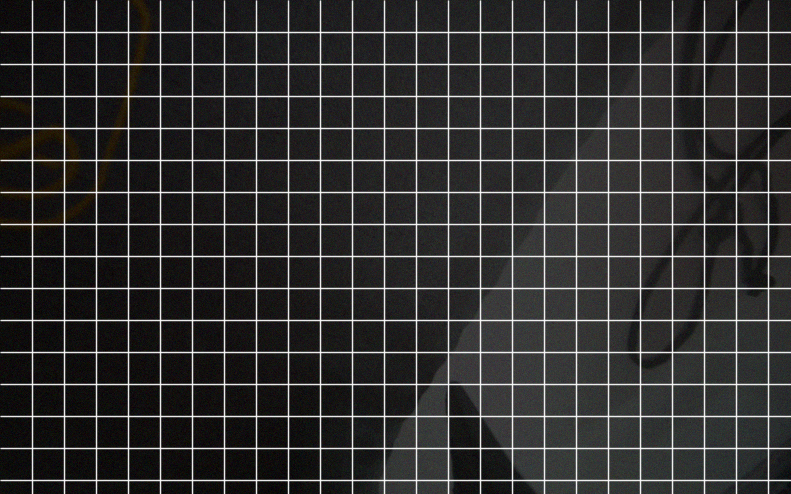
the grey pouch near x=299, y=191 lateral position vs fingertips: left: 1.1 inches
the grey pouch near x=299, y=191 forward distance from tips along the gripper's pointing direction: 0.5 inches
